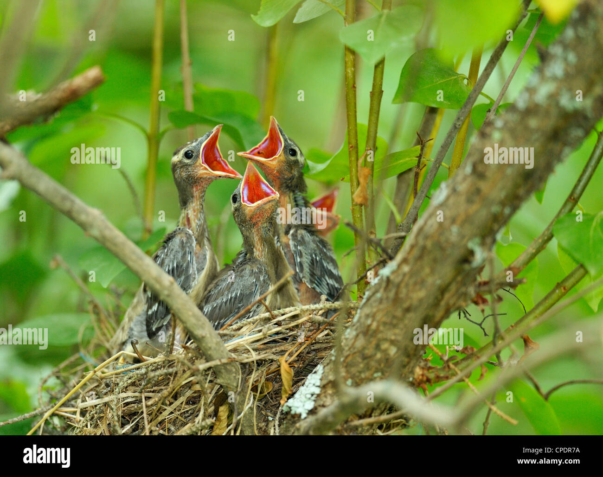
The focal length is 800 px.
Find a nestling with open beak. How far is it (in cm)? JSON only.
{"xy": [180, 249], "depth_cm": 36.0}
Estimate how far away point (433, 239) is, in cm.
20.9
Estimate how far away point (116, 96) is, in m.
0.399
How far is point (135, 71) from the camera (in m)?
0.407
